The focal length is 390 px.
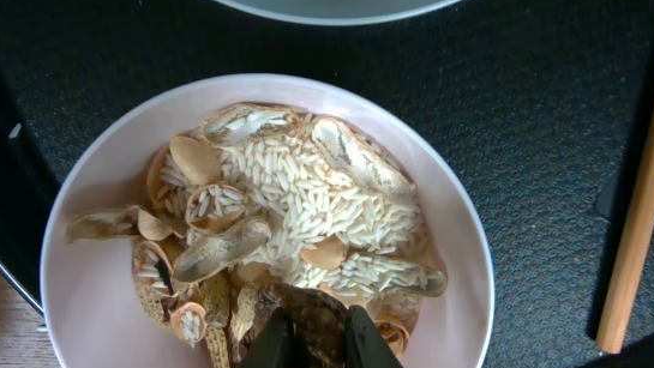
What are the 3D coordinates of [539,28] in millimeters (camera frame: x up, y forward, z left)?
(53, 132, -72)

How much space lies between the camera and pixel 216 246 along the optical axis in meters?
0.112

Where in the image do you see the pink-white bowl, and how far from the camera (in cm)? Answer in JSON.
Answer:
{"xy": [101, 332], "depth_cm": 11.5}

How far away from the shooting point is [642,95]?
13.4cm

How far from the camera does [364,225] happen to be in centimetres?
11.7

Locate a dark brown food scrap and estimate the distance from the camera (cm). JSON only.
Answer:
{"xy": [322, 341], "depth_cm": 8.9}

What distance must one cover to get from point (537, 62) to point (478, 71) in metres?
0.020

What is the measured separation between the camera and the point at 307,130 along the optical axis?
11.0 centimetres

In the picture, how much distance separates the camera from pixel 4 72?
14.1cm

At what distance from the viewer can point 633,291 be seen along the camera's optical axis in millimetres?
139

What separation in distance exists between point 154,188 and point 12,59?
3.27 inches

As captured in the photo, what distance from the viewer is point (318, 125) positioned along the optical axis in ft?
0.355

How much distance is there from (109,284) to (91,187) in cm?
3.5

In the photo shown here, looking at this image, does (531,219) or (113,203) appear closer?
(113,203)

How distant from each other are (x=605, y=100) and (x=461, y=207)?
0.080m

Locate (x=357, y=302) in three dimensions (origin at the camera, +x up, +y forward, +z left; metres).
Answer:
(-0.037, 0.120, -0.009)

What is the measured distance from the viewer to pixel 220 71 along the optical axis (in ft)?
0.455

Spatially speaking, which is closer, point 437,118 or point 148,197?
point 148,197
